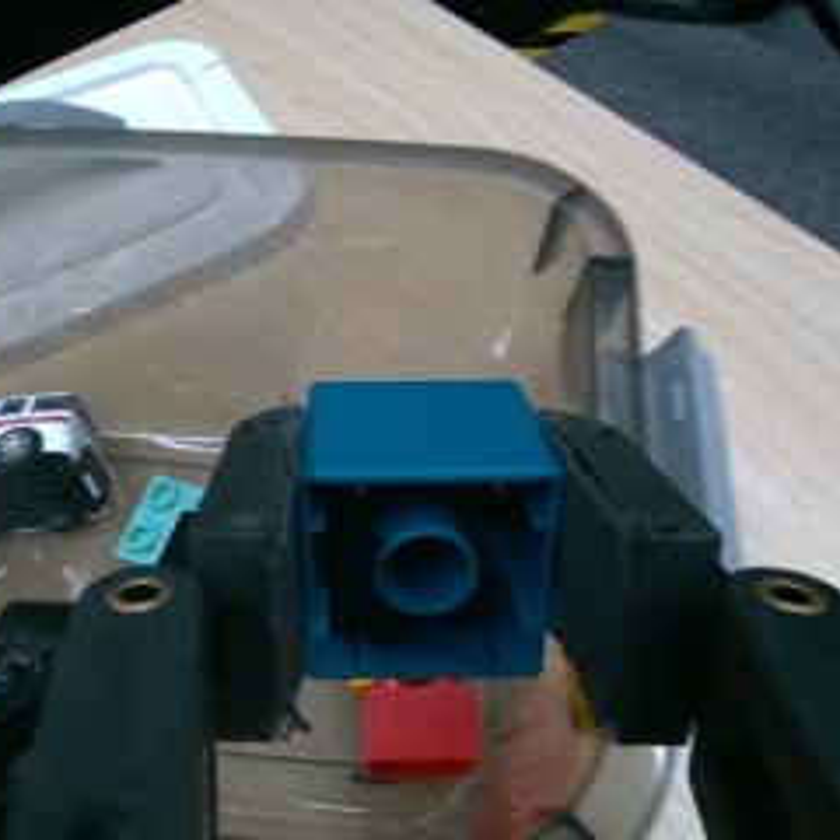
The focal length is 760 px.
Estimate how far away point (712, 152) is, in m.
1.28
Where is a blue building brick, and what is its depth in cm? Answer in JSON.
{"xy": [421, 526], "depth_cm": 8.6}
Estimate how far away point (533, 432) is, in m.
0.10
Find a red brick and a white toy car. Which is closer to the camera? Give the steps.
Red brick: pixel (421, 726), depth ≈ 20.6 cm
White toy car: pixel (1, 460), depth ≈ 24.3 cm
Comparison: 20.6 < 24.3
Closer: red brick
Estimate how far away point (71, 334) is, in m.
0.33
